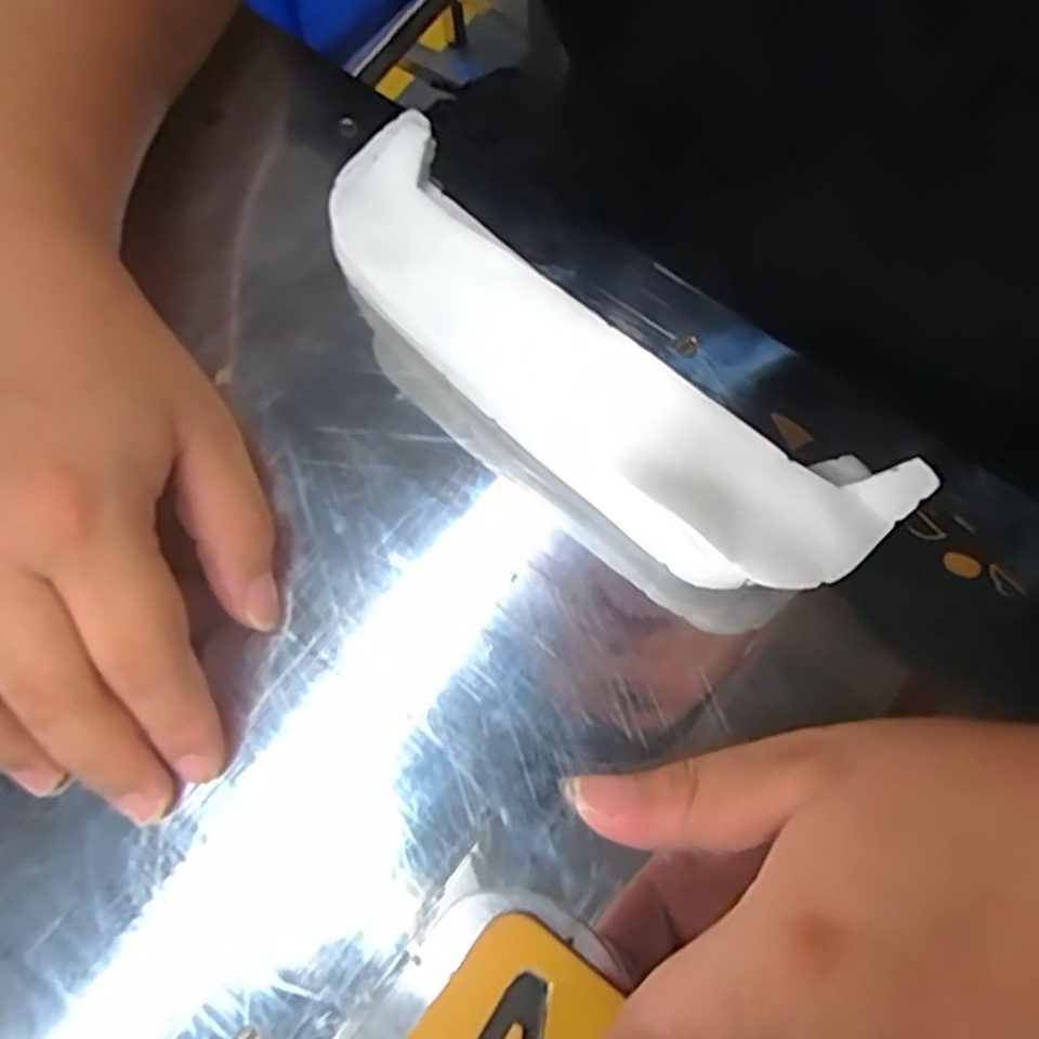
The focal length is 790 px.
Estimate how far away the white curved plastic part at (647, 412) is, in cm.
25.3
